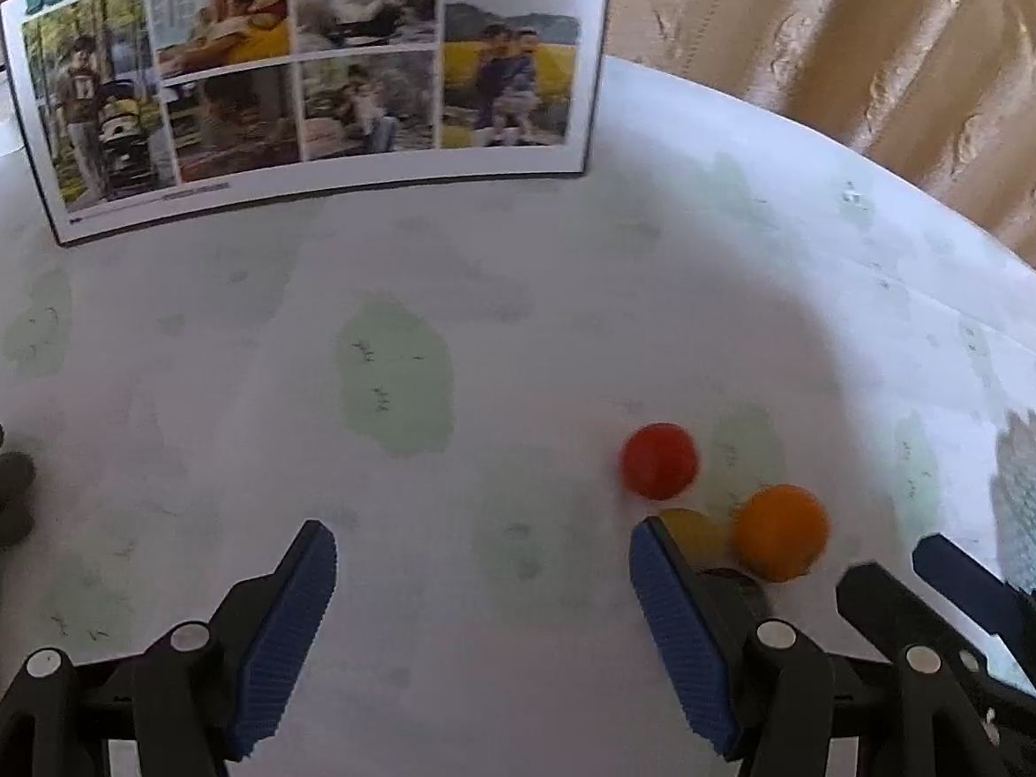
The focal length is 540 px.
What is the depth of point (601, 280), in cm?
24.8
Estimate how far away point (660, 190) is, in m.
0.28
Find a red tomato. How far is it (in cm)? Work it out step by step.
Location: (656, 456)
Edges: (659, 423), (659, 500)
Apparent size = 500 - 423 = 77 px
Real size: about 2.9 cm
Distance from the camera = focal length * real size / apparent size = 540 * 2.9 / 77 = 20.3 cm
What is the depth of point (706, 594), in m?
0.09
